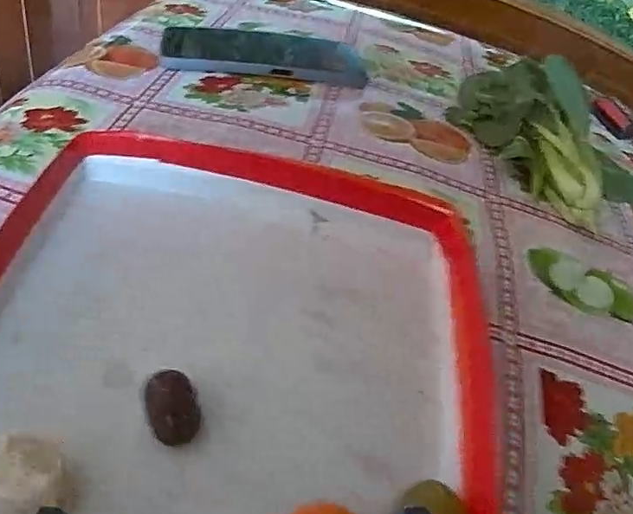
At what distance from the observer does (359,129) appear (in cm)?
36.8

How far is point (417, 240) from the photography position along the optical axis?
0.903ft

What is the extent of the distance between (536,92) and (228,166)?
286 millimetres

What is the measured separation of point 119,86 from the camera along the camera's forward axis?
0.351m

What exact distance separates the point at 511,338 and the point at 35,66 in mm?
1427

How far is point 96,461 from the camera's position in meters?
0.160

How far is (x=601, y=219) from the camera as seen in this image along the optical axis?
1.202ft

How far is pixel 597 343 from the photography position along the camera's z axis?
267 mm

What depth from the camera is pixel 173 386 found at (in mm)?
174

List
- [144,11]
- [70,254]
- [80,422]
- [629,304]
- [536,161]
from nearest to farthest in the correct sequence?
[80,422]
[70,254]
[629,304]
[536,161]
[144,11]

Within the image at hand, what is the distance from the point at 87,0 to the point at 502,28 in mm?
1002

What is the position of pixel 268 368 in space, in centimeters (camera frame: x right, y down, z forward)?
(-1.9, 4.4, 20.5)

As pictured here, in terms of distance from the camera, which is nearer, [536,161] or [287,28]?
[536,161]

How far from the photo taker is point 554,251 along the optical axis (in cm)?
31.6

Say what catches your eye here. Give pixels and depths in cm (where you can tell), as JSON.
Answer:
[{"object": "dark date", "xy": [174, 408], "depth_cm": 16.9}, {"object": "red-rimmed white tray", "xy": [464, 264], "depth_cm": 24.2}, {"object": "green grape", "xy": [434, 502]}, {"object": "phone", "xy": [265, 56], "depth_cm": 40.9}]

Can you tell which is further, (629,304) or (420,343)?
(629,304)

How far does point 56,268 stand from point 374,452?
6.23 inches

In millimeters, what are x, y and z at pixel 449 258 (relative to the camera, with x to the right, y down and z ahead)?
(66, -1, 260)
